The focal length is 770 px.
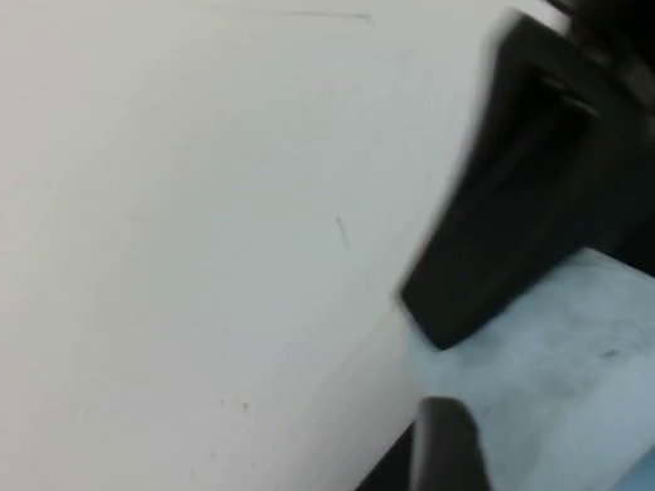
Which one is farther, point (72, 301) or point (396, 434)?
point (396, 434)

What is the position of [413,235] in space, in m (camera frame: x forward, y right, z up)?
(0.640, 0.071, 0.008)

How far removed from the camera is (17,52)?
17.05 inches

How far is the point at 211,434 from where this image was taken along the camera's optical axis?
1.870ft

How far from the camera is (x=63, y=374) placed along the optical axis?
491mm

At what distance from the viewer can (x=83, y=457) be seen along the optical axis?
514mm

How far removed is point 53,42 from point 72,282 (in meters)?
0.144

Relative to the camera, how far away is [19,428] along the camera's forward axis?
19.02 inches

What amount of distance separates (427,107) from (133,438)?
0.335 meters

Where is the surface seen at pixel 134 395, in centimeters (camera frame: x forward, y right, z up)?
(52.4, -13.2, -10.3)

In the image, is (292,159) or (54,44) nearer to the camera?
(54,44)

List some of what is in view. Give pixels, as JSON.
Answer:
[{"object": "cup", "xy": [588, 378]}]

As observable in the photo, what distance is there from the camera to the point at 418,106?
60.9cm

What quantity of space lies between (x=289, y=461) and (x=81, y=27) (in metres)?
0.365

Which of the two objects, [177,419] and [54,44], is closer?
[54,44]

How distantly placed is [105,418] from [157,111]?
0.681 feet

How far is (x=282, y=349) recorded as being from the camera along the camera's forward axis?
590 millimetres

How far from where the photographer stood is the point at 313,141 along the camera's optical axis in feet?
1.838
